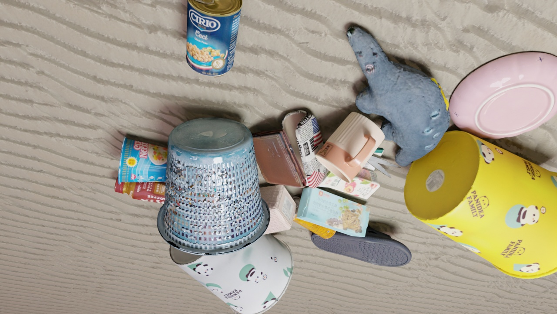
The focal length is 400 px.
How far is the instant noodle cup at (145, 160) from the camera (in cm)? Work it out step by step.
Edges: (119, 160), (167, 160)
Real span ≈ 9.9 cm
Apparent span = 167 - 119 = 48 px
Depth = focal length * real span / apparent span = 400 * 9.9 / 48 = 82.5 cm
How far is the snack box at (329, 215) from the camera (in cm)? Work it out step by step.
Edges: (299, 200), (368, 223)
Real span ≈ 17.2 cm
Apparent span = sqrt((368 - 299)^2 + (223 - 200)^2) = 73 px
Depth = focal length * real span / apparent span = 400 * 17.2 / 73 = 94.2 cm
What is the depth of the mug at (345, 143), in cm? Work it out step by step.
Edges: (371, 120), (330, 171)
Real span ≈ 11.8 cm
Apparent span = sqrt((371 - 330)^2 + (171 - 120)^2) = 65 px
Depth = focal length * real span / apparent span = 400 * 11.8 / 65 = 72.6 cm
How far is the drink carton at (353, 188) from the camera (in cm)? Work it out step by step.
Edges: (327, 173), (378, 188)
Real span ≈ 11.4 cm
Apparent span = sqrt((378 - 327)^2 + (188 - 173)^2) = 53 px
Depth = focal length * real span / apparent span = 400 * 11.4 / 53 = 86.0 cm
